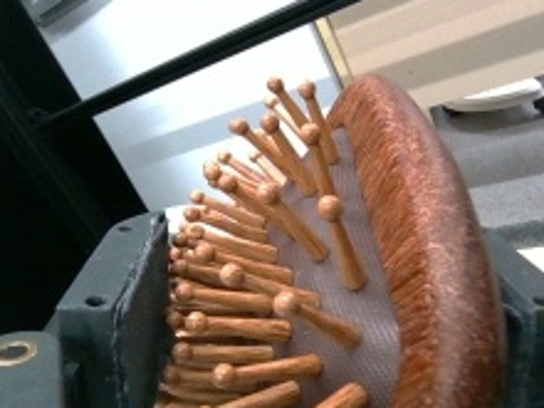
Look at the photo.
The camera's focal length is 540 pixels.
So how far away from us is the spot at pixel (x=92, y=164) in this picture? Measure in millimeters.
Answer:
The depth is 1406 mm.
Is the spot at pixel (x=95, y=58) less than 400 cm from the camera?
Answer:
Yes
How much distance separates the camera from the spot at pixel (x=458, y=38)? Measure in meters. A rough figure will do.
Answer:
It's about 1.21 m away.
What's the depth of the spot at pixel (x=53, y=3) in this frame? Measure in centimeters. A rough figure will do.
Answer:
Depth: 143 cm.
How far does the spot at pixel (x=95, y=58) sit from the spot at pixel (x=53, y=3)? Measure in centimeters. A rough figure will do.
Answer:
That's roughly 17 cm.
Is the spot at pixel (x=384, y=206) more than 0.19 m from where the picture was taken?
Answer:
No
